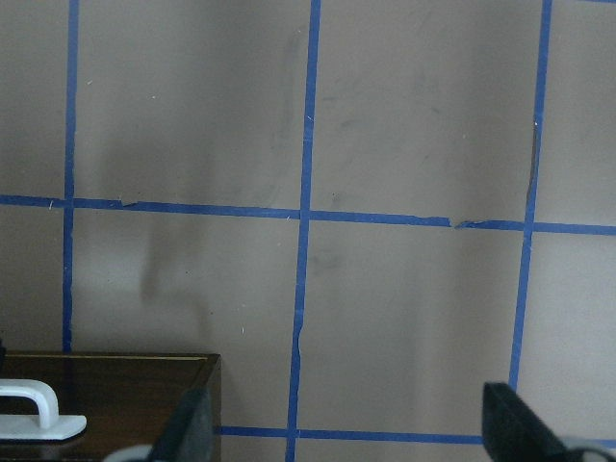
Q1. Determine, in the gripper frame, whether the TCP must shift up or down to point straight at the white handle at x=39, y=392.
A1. Down

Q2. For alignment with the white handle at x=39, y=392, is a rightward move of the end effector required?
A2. No

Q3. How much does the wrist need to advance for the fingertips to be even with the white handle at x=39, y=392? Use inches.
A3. Around 5.6 in

